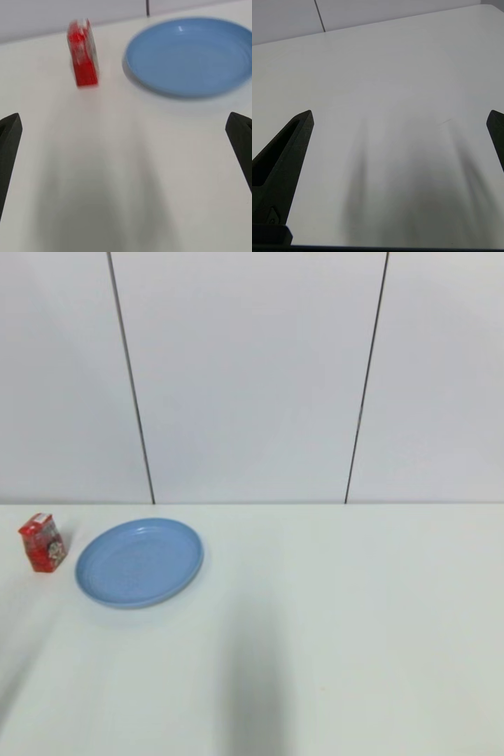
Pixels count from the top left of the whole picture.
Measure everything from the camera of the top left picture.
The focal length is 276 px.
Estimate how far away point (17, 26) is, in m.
0.57
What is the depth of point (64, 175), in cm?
31.7
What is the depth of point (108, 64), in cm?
45.2
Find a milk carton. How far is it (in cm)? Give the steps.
Pixel: (83, 54)
Edges: (76, 20), (89, 86)
Span in the image = √((89 − 76)² + (86 − 20)²) = 67 px
Real span ≈ 9.5 cm
Depth = focal length × real span ÷ span in the image = 276 × 9.5 ÷ 67 = 39.1 cm
